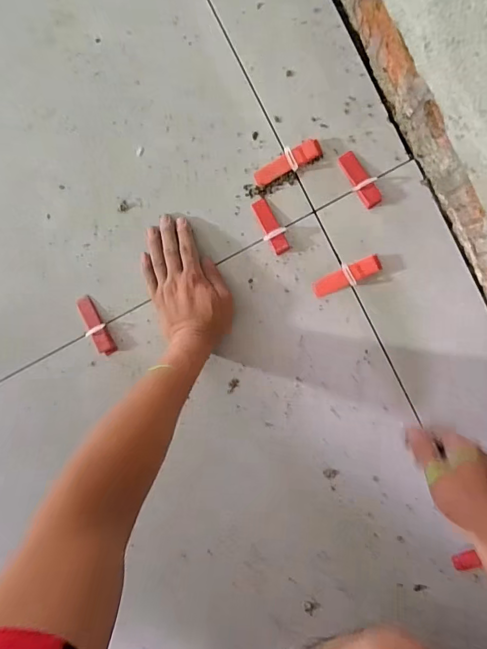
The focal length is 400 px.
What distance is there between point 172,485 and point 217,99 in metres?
0.53

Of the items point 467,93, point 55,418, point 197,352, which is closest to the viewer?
point 467,93

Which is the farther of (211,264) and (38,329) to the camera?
(38,329)

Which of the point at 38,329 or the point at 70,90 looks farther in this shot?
the point at 38,329

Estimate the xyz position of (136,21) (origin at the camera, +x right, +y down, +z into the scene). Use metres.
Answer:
(-0.138, -0.389, 0.512)

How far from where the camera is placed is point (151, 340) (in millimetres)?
556

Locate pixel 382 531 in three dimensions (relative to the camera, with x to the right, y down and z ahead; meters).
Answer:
(0.184, 0.274, 0.529)

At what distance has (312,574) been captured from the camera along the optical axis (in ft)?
1.82

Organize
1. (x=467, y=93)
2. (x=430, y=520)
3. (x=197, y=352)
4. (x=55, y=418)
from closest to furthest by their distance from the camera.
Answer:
1. (x=467, y=93)
2. (x=197, y=352)
3. (x=430, y=520)
4. (x=55, y=418)

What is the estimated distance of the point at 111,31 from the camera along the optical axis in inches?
20.47

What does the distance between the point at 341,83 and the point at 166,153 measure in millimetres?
235

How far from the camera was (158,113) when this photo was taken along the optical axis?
521mm

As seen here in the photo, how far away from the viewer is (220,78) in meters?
0.51

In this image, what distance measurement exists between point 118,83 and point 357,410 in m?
0.53

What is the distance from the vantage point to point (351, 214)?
19.69 inches

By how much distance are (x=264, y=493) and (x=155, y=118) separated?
0.53m

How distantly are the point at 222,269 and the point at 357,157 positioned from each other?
219 mm

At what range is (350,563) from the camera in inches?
21.43

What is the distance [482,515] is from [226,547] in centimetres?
34.6

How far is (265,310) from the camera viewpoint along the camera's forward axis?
533 mm

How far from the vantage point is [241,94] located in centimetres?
50.6

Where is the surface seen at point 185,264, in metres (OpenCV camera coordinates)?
(-0.074, -0.075, 0.504)
